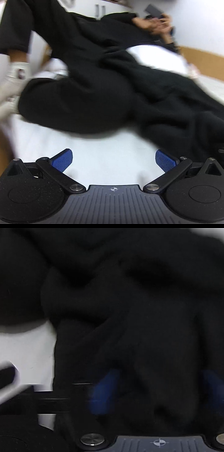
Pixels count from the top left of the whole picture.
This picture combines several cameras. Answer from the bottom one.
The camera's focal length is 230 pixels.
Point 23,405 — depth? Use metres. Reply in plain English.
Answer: Roughly 0.083 m.
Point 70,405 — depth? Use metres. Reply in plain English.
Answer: Roughly 0.081 m.
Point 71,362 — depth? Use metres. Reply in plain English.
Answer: Roughly 0.153 m.
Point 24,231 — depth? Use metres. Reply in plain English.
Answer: Roughly 0.222 m.
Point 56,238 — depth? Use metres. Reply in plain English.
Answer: Roughly 0.217 m.
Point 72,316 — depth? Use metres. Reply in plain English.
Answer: Roughly 0.180 m.
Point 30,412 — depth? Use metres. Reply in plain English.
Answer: It's roughly 0.079 m from the lens.
